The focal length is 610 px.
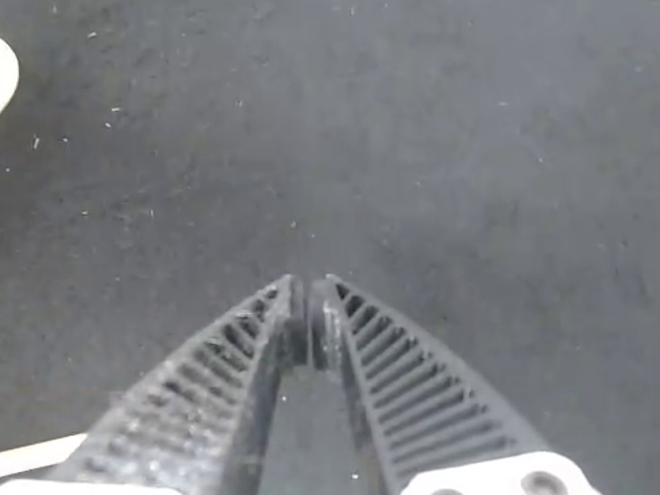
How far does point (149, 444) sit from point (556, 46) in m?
0.18

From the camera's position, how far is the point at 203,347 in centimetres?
10.7

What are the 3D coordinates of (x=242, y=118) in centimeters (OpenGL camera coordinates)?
(-2.8, 4.1, -19.3)

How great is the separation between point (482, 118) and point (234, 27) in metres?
0.09

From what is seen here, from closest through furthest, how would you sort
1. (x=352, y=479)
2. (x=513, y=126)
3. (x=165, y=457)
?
1. (x=165, y=457)
2. (x=352, y=479)
3. (x=513, y=126)

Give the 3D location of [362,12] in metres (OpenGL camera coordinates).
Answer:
(0.011, 0.080, -0.205)

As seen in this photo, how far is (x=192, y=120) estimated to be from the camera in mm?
192

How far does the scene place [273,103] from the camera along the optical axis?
0.19 metres

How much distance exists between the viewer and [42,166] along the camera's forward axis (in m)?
0.19

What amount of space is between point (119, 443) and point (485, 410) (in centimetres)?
5.2

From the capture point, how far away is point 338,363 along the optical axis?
0.12 meters

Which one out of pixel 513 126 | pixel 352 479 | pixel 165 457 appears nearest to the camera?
pixel 165 457

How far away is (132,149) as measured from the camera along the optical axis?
0.19 m

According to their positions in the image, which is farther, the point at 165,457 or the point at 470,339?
the point at 470,339

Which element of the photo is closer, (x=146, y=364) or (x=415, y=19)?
(x=146, y=364)

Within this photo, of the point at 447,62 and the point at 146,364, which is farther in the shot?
the point at 447,62

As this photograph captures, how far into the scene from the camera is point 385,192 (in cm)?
18.6

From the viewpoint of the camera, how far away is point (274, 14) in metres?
0.20

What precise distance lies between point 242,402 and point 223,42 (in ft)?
0.46

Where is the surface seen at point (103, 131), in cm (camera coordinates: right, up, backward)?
(-7.0, 3.6, -19.1)

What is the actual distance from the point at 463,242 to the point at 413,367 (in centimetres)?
8.4

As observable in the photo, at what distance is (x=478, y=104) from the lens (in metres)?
0.20

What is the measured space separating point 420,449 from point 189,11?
0.558ft
